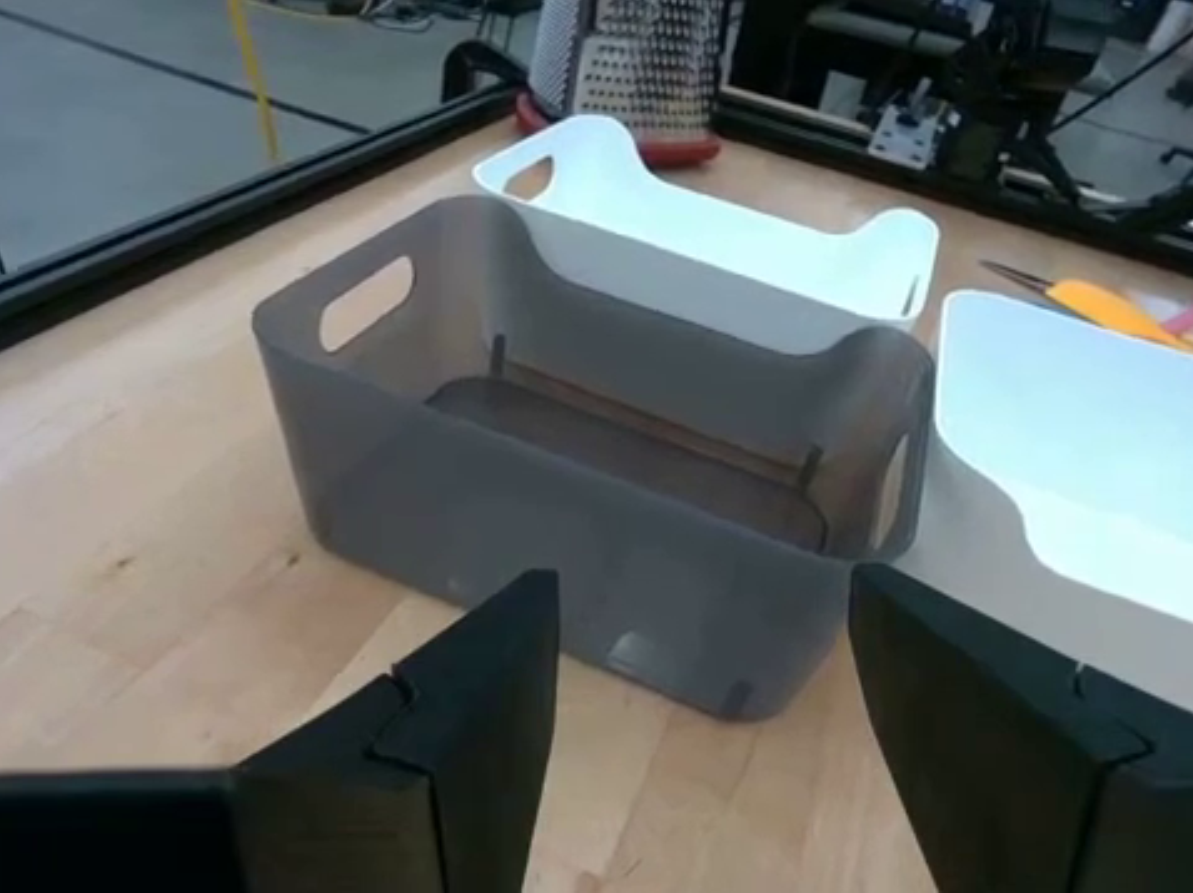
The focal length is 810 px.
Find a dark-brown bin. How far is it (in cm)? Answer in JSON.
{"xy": [565, 470], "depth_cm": 20.6}
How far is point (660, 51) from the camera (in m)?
0.60
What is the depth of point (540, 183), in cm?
42.3
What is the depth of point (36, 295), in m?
0.33
